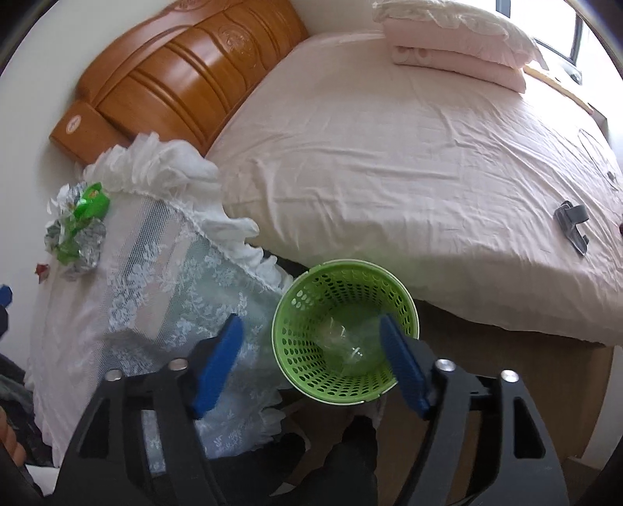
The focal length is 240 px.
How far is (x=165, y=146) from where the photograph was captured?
0.27 metres

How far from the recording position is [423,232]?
1.476 ft

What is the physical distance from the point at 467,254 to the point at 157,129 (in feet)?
2.88

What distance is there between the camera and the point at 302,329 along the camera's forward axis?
546mm

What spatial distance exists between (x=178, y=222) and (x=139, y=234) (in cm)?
5.3

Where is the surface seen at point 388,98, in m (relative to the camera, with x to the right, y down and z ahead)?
(0.261, -0.532, 0.651)

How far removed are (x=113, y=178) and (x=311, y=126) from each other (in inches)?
22.40

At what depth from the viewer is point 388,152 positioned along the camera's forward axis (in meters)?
0.56

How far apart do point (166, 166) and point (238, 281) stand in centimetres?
21.3

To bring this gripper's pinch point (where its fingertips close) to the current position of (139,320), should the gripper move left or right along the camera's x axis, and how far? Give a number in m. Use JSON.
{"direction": "left", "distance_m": 0.198}

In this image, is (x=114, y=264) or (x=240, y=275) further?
(x=240, y=275)

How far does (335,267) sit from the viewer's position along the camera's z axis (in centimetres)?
46.0

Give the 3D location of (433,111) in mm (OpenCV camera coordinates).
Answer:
(388, -458, 588)

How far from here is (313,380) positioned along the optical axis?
1.434 ft

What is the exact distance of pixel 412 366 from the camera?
0.08 metres

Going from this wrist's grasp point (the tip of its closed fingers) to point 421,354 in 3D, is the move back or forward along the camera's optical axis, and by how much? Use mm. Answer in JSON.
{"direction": "back", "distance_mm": 43}

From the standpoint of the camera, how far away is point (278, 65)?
0.92m

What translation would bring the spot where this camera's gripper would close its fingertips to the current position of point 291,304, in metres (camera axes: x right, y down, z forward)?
(-0.039, 0.060, 0.346)

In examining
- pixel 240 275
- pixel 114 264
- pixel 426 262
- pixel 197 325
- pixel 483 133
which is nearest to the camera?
pixel 114 264

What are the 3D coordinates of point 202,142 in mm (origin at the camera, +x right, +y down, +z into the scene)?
(-384, -405, 722)

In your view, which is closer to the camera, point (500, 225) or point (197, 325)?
point (197, 325)

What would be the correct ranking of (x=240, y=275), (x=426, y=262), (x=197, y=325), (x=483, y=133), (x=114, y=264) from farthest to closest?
(x=483, y=133) → (x=426, y=262) → (x=240, y=275) → (x=197, y=325) → (x=114, y=264)

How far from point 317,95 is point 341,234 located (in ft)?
1.92

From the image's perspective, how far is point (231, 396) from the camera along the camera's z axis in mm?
423

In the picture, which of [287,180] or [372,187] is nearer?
[372,187]

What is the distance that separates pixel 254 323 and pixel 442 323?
0.74 metres

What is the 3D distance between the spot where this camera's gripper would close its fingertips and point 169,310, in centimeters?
22.3
